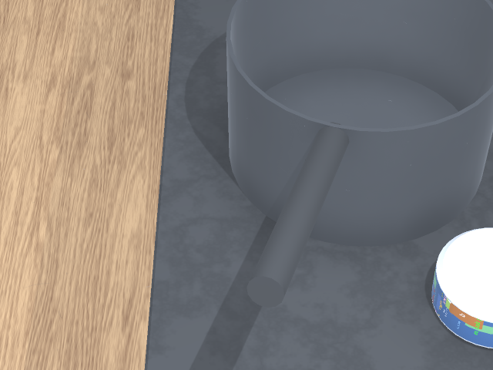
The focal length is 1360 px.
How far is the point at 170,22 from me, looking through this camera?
It's about 224.8 cm away.
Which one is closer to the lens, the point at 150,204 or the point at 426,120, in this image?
I'd say the point at 426,120.
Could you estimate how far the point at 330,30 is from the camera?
About 107.4 cm.
